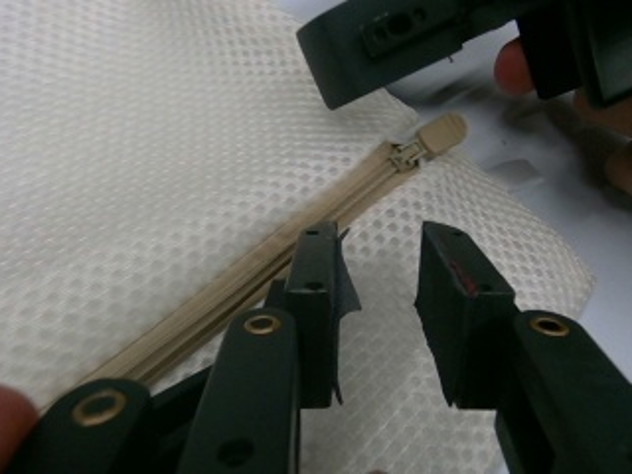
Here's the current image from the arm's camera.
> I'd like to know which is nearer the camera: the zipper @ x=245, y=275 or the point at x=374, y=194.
The zipper @ x=245, y=275.
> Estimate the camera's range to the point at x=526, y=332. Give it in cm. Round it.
6 centimetres.
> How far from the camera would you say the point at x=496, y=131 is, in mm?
178 millimetres.
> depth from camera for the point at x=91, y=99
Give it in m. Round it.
0.14 metres.
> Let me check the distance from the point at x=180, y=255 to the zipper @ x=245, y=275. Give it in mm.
15 millimetres.
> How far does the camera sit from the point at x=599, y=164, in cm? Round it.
18 centimetres.
